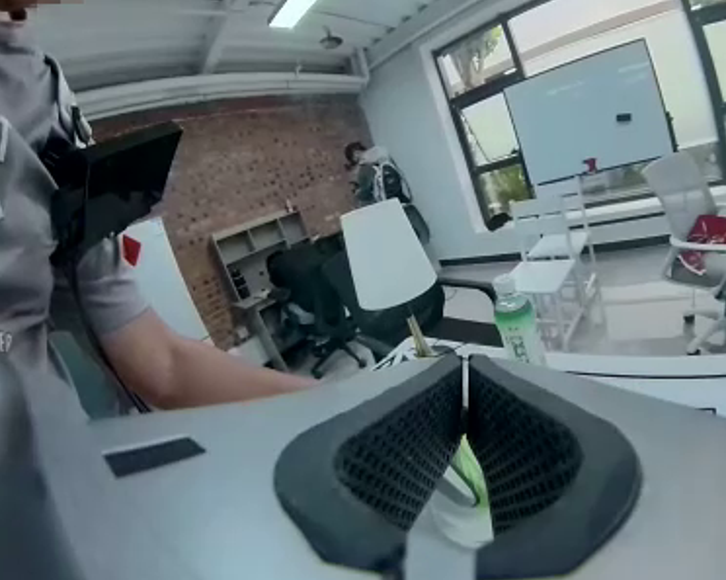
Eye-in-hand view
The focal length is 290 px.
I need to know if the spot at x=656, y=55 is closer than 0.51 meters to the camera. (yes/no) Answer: No.
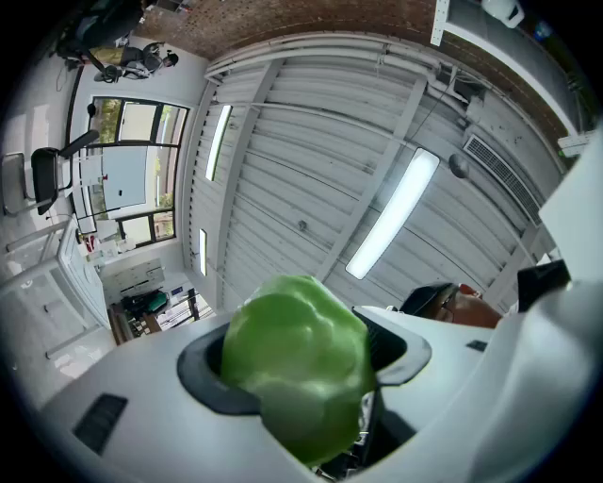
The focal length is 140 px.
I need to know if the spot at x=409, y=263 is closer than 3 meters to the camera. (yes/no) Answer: Yes.
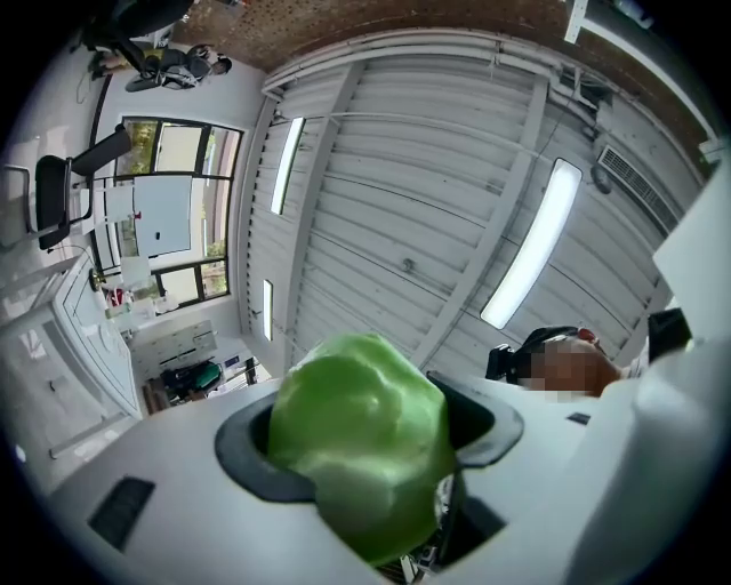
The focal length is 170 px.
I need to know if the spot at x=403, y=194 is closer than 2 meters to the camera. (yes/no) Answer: Yes.
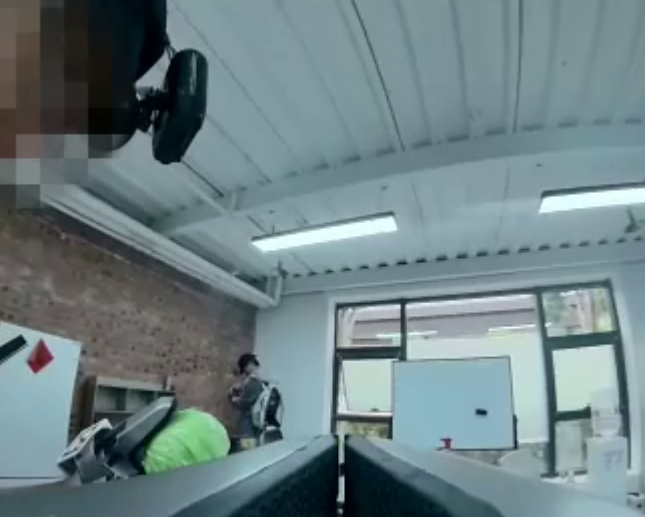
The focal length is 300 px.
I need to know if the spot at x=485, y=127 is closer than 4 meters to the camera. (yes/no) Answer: Yes.
